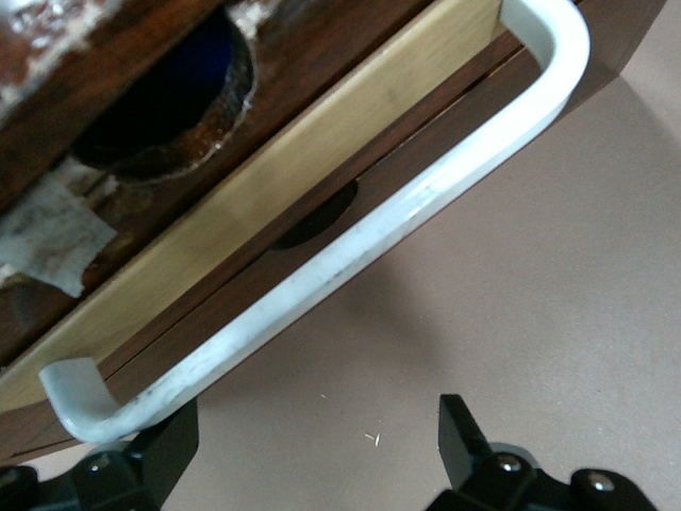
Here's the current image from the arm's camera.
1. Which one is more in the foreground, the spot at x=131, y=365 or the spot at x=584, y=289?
the spot at x=131, y=365
